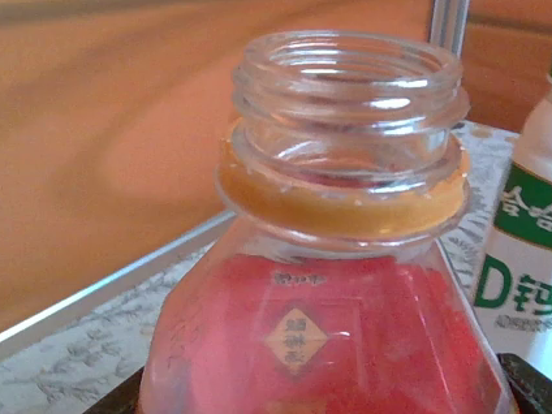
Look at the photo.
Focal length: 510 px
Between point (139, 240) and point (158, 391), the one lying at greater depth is point (139, 240).
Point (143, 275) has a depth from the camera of 391 millimetres.
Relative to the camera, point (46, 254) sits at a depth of 366 millimetres.
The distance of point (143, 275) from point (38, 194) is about 92 millimetres.
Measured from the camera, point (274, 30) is 467 millimetres away.
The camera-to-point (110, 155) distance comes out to 381 millimetres.
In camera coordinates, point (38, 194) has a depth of 349 millimetres.
